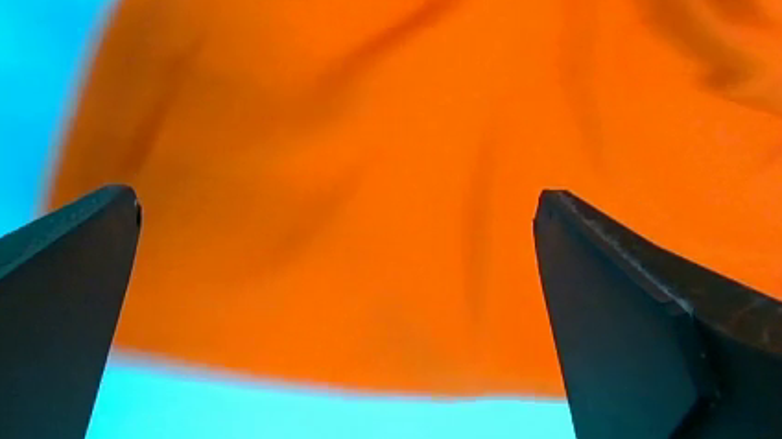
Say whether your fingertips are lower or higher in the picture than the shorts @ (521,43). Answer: lower
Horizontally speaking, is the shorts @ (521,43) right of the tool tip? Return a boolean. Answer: true
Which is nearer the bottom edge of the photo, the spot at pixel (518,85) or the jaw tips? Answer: the jaw tips
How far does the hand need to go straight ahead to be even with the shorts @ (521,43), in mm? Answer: 142 mm
